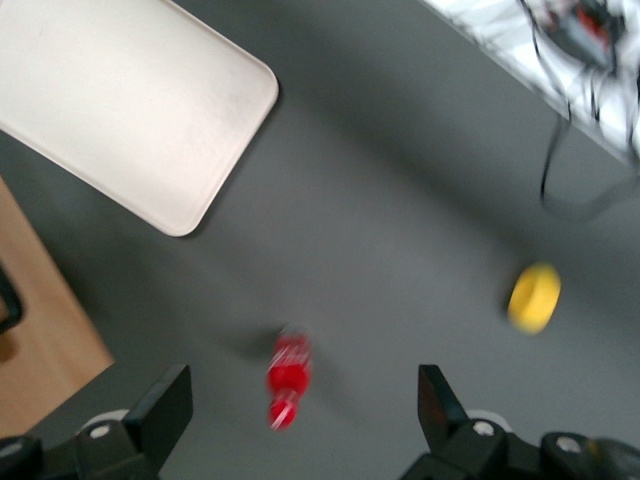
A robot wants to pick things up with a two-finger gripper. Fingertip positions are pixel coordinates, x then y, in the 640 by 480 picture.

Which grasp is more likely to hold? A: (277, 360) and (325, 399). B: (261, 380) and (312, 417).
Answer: B

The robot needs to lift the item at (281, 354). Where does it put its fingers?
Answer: [[264, 388], [308, 396]]

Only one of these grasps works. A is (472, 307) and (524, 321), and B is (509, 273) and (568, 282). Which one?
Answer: B

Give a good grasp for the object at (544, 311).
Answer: [[508, 278], [560, 304]]

